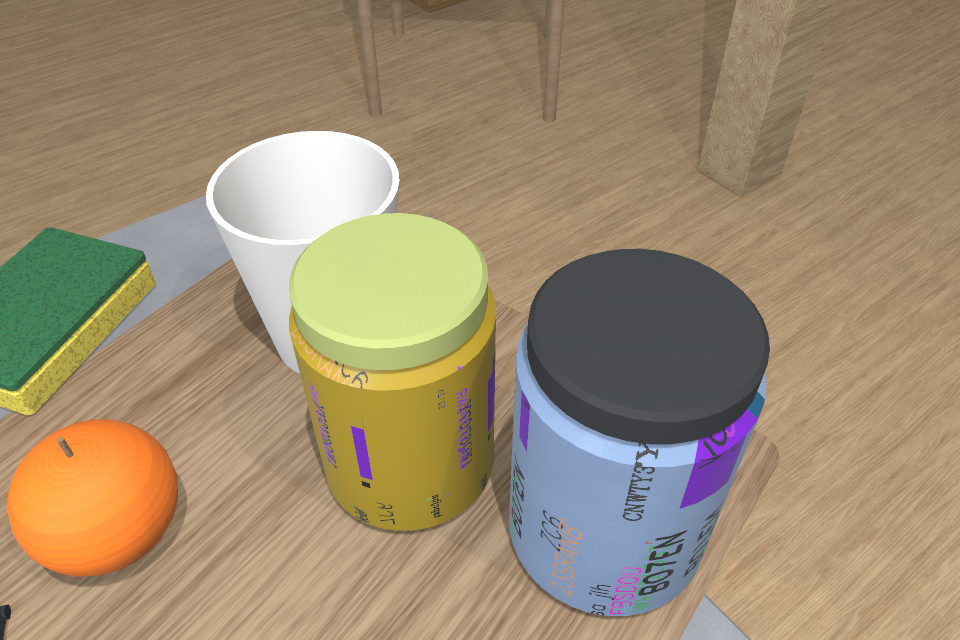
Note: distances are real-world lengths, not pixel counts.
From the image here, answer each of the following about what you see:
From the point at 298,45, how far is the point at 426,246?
1853 millimetres

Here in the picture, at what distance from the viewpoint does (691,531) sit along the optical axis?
0.279 metres

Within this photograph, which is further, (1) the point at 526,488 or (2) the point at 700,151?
(2) the point at 700,151

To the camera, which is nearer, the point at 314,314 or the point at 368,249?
the point at 314,314

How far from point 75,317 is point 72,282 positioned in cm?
2.8

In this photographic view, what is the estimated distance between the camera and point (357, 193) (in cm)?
40.2

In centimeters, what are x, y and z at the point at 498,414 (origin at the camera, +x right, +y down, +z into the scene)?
(0.9, 4.6, 39.4)

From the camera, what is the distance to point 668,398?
235 millimetres

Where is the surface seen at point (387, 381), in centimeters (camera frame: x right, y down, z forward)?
(-3.2, 2.1, 27.5)

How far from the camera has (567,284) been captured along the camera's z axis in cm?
27.0

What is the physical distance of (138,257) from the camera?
1.438 feet

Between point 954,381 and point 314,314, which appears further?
point 954,381

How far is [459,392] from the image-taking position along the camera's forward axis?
0.955 feet

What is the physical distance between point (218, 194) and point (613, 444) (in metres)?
0.219

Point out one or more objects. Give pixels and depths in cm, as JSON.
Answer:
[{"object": "sponge", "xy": [61, 309], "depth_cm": 41.0}]

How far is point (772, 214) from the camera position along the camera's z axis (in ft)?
4.935

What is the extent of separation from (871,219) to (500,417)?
4.383 ft

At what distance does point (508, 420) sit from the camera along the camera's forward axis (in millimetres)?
391
